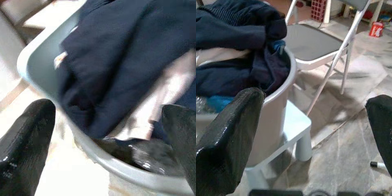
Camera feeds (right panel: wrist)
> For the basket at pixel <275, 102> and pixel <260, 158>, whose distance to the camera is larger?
pixel <260, 158>
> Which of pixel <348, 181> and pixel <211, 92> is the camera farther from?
pixel <348, 181>
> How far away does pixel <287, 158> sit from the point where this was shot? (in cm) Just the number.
83.4
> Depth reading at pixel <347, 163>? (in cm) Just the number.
82.4
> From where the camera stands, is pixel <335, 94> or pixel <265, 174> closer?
pixel <265, 174>
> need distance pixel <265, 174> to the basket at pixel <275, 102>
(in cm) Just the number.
57.8
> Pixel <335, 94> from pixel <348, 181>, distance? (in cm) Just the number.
57.4
